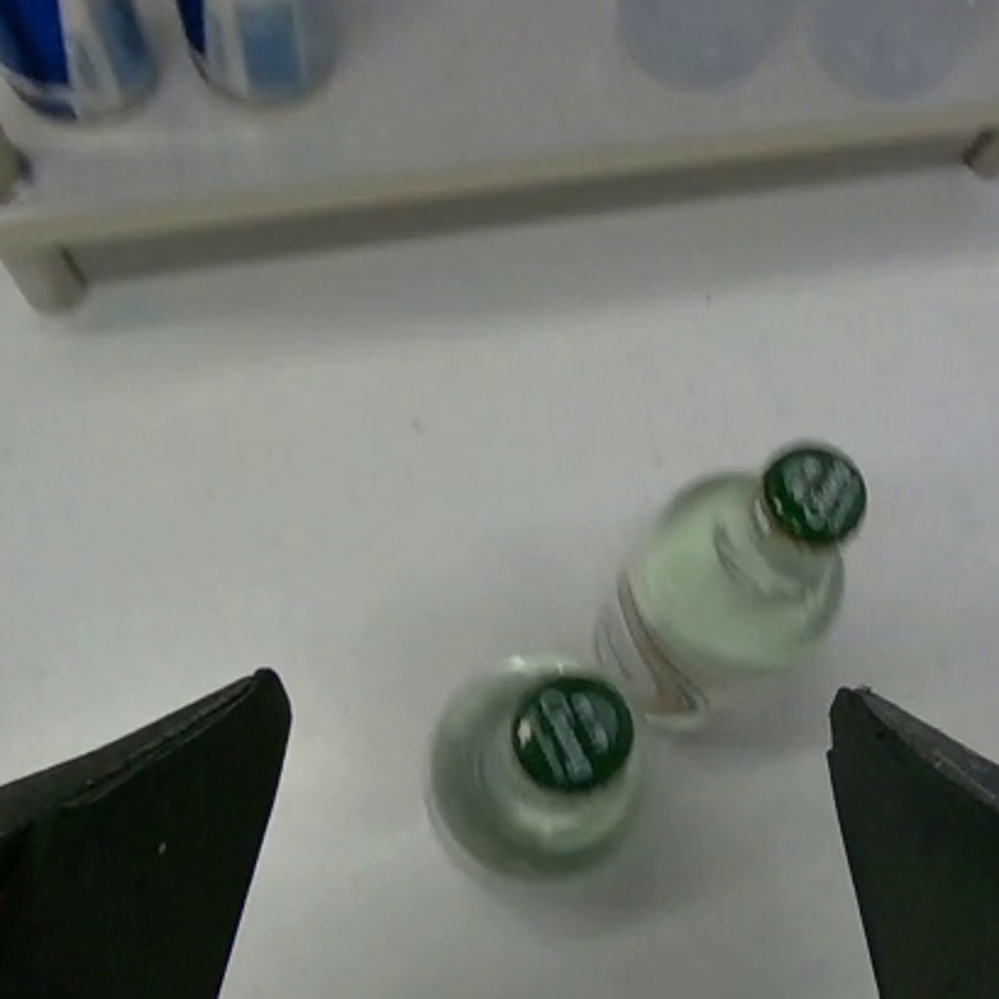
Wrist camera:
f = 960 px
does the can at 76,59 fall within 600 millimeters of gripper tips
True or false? True.
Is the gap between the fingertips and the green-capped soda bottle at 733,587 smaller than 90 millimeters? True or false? False.
